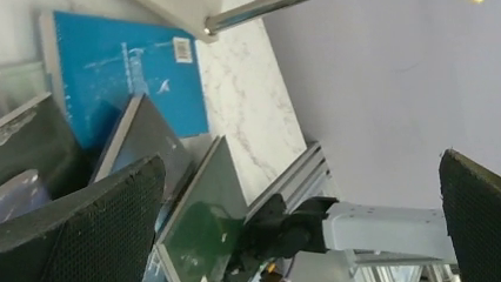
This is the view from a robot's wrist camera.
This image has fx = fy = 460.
**Which side of the cyan book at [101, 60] would you tap to send it toward the middle of the picture, left or right?**
Left

**Facing the same way as the lens, would the cyan book be off to your right or left?**
Left

